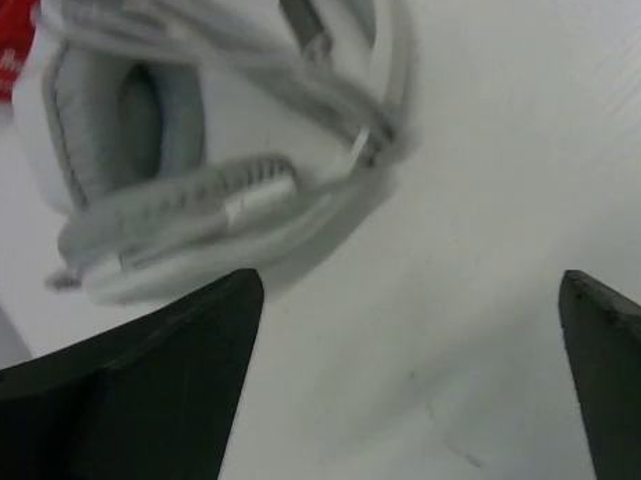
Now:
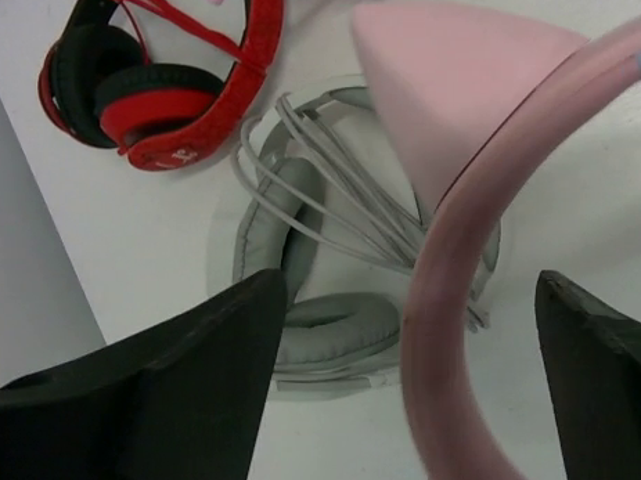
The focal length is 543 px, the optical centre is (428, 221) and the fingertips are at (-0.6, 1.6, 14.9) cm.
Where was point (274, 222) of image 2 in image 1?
[90, 52]
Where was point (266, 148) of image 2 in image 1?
out of view
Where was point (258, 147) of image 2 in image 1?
out of view
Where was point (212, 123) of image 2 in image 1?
[29, 5]
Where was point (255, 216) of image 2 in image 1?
[63, 60]
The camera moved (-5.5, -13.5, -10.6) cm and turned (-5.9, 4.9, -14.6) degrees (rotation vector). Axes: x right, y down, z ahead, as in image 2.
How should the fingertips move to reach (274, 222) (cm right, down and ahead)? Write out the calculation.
In image 1: (90, 52)
Lens distortion: small
Without the rotation = (90, 52) rotated by (5.9, -4.9, 14.6) degrees = (72, -119)
Shift in y = -119 - 222 = -341 px
Pixels from centre = -119 - 221 = -340 px
Depth = (focal length · move down - pixels from centre · move ahead) / shift = (543 · (-13.5) - (-340) · (-10.6)) / (-341) = (-7330.5 - 3604) / (-341) = -10934.5 / (-341) = 32.1 cm
Right of the camera = (x - centre x) · depth / focal length = (274 - 428) · 32.1 / 543 = -9.1 cm
Down from the camera = (y - centre y) · depth / focal length = (222 - 221) · 32.1 / 543 = 0.1 cm
From the fingertips = (right, down, depth) - fingertips = (-9.1, 0.1, 32.1) - (-0.6, 1.6, 14.9) = (-8.5, -1.5, 17.2) cm
Would the fingertips close on that exact spot? no
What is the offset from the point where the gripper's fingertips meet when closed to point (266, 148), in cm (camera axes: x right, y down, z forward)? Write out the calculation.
In image 1: out of view, so can't triangulate
Estimated depth ≈ 33.0 cm
Right of the camera = (x - centre x) · depth / focal length = (266 - 428) · 33.0 / 543 = -9.8 cm
Down from the camera = (y - centre y) · depth / focal length = (148 - 221) · 33.0 / 543 = -4.4 cm
From the fingertips = (right, down, depth) - fingertips = (-9.8, -4.4, 33.0) - (-0.6, 1.6, 14.9) = (-9.2, -6.0, 18.1) cm
Would the fingertips close on that exact spot? no
